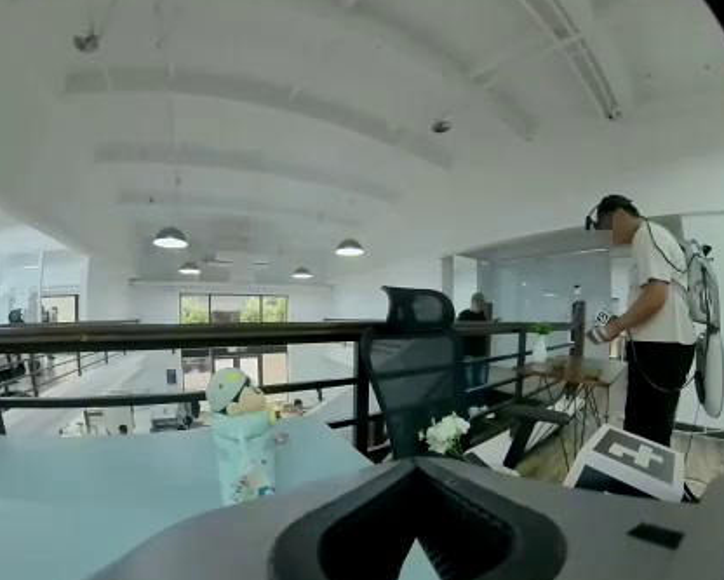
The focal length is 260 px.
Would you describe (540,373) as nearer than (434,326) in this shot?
No

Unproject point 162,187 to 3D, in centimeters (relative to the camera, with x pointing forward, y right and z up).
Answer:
(403.5, -360.5, 202.0)

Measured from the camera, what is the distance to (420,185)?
512.4 cm

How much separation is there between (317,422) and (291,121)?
3.982m

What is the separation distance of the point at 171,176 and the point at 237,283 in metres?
2.867

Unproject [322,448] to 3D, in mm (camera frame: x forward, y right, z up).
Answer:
(510, -87, -352)

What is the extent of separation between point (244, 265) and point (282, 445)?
6.325 m

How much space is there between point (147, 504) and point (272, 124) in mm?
4268

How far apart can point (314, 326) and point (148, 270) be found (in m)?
6.314

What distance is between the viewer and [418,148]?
4.082 metres

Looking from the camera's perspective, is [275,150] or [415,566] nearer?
[415,566]

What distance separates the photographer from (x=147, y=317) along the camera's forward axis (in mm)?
4875

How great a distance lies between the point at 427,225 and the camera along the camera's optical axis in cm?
509.1

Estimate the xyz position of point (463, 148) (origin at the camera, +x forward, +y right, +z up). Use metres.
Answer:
(3.986, 1.647, 2.336)

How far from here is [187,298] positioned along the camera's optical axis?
18.026 ft

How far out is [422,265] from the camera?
5.237 metres

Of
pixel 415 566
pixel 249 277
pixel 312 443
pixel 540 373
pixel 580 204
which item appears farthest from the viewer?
pixel 249 277

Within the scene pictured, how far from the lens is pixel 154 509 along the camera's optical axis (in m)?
0.237

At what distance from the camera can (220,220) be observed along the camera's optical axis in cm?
536.6

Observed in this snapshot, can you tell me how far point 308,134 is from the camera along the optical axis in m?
3.697

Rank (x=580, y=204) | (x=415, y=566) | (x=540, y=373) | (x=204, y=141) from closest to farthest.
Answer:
(x=415, y=566), (x=540, y=373), (x=580, y=204), (x=204, y=141)

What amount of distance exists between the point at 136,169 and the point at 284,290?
4.152 metres

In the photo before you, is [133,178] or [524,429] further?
[133,178]
